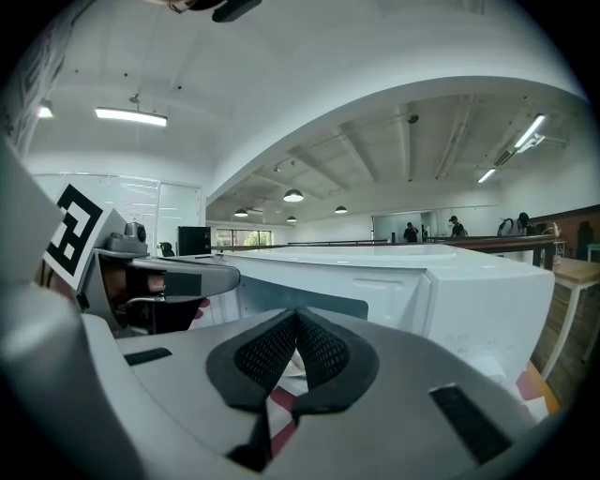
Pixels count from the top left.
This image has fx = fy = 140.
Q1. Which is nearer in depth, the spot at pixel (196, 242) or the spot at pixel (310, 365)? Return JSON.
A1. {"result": "spot at pixel (310, 365)"}

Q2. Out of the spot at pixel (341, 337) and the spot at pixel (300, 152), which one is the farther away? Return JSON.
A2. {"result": "spot at pixel (300, 152)"}

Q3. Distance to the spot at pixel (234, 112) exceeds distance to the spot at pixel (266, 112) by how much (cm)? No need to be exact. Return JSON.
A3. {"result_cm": 47}

